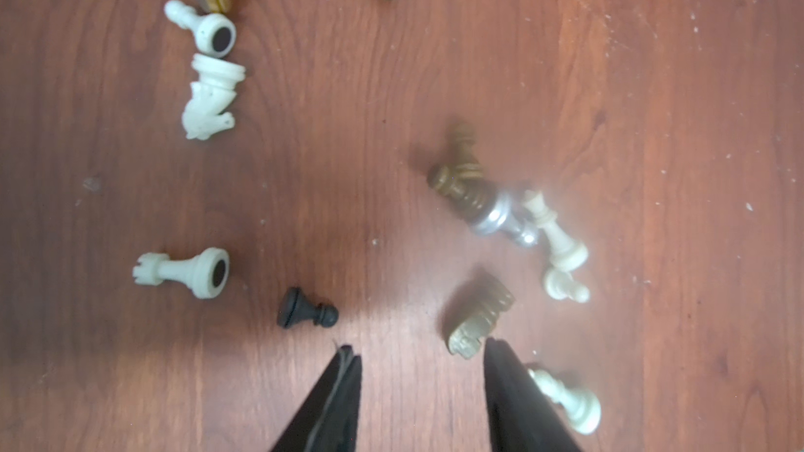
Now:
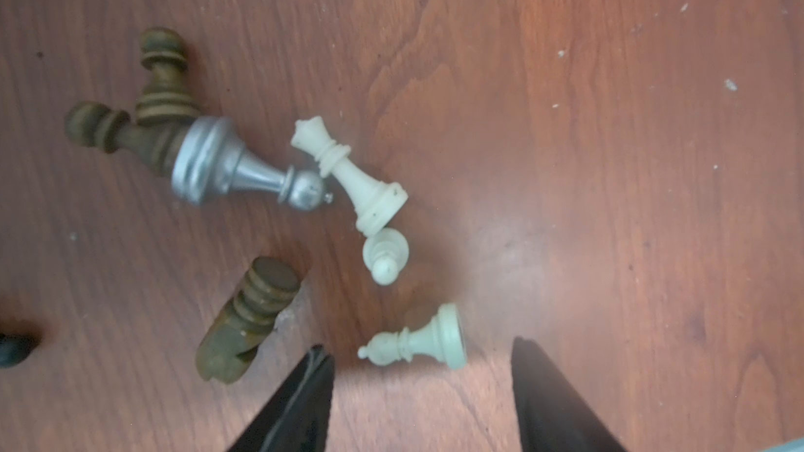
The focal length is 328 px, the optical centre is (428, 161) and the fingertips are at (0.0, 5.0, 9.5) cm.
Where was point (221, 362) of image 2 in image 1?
[466, 343]
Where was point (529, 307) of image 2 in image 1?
[629, 334]
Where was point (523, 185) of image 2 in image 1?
[634, 251]
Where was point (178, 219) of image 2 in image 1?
[439, 240]
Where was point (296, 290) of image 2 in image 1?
[515, 299]
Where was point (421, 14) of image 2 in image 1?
[593, 135]
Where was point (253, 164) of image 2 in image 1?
[511, 214]
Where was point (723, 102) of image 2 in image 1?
[744, 216]
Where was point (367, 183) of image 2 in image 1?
[565, 239]
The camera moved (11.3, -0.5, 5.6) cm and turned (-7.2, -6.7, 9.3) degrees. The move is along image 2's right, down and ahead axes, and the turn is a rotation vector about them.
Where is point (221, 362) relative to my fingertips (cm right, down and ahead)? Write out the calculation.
In image 1: (466, 343)
Lens distortion: small
Corrected for the turn = (466, 343) rotated by (7.2, 6.7, -9.3) degrees = (527, 285)
Shift in x = 527 - 221 = 306 px
Pixels from centre = 527 - 428 = 99 px
Depth = (focal length * move right - pixels from centre * move ahead) / shift = (328 * 11.3 - 99 * 5.6) / 306 = (3706.4 - 554.4) / 306 = 3152 / 306 = 10.3 cm
Right of the camera ~ -6.5 cm
Down from the camera ~ 5.9 cm
From the fingertips = (right, down, depth) - fingertips = (-6.5, 5.9, 10.3) - (0.0, 5.0, 9.5) = (-6.5, 0.9, 0.8) cm
Between the fingers? no
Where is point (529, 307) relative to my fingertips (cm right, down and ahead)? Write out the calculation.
In image 1: (629, 334)
Lens distortion: small
Corrected for the turn = (629, 334) rotated by (7.2, 6.7, -9.3) degrees = (697, 259)
Shift in x = 697 - 529 = 168 px
Pixels from centre = 697 - 428 = 269 px
Depth = (focal length * move right - pixels from centre * move ahead) / shift = (328 * 11.3 - 269 * 5.6) / 168 = (3706.4 - 1506.4) / 168 = 2200 / 168 = 13.1 cm
Right of the camera ~ 4.0 cm
Down from the camera ~ 5.4 cm
From the fingertips = (right, down, depth) - fingertips = (4.0, 5.4, 13.1) - (0.0, 5.0, 9.5) = (4.0, 0.4, 3.6) cm
Between the fingers? no
